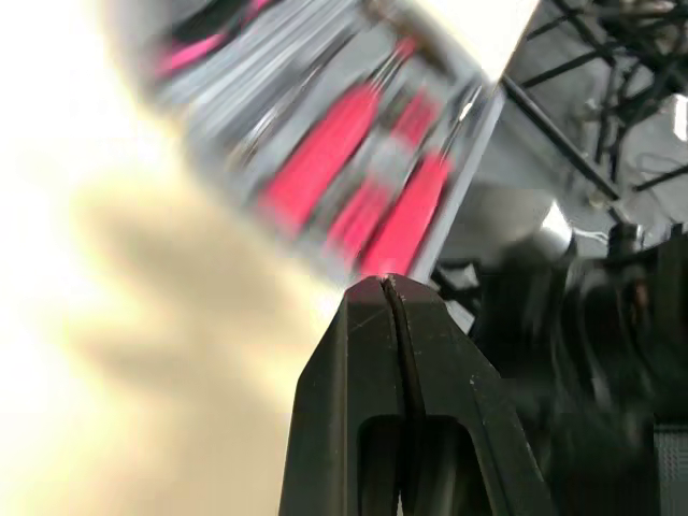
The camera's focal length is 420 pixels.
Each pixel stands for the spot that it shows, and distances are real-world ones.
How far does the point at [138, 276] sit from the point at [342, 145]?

11.2 centimeters.

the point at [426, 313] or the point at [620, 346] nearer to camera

The point at [426, 313].

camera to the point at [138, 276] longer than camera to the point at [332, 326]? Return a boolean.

True

